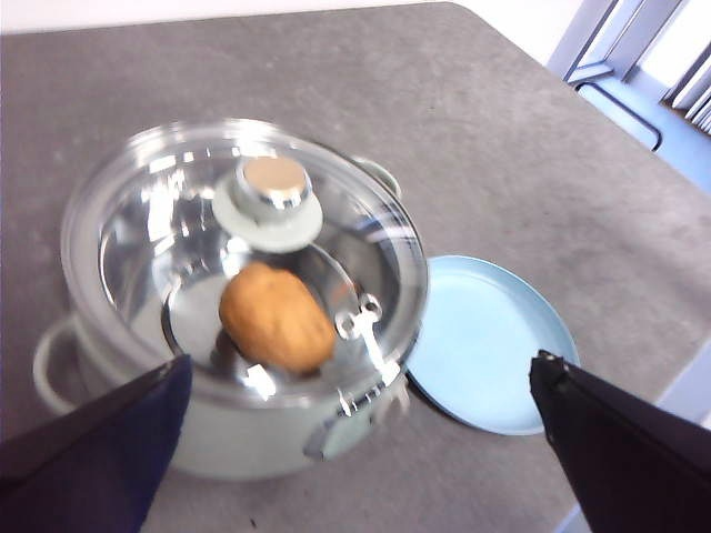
Q1. How far in the gripper's pointing direction does the potato at pixel (276, 317) lie beyond the fingertips?
1: 21 centimetres
2: 31 centimetres
A1. 1: 21 centimetres

Q2. In the photo, does the potato at pixel (276, 317) appear to the left of the hand?
1: Yes
2: No
A2. 1: Yes

